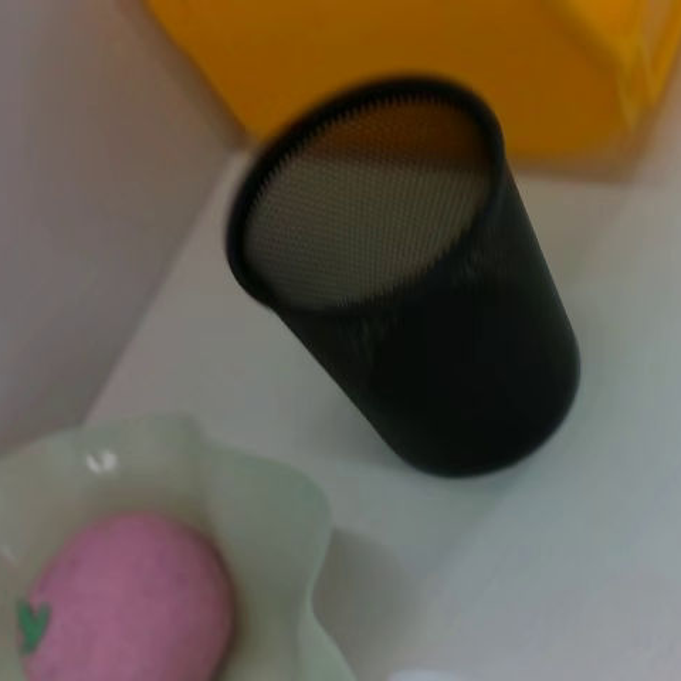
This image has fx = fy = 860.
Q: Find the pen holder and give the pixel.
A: (412, 314)
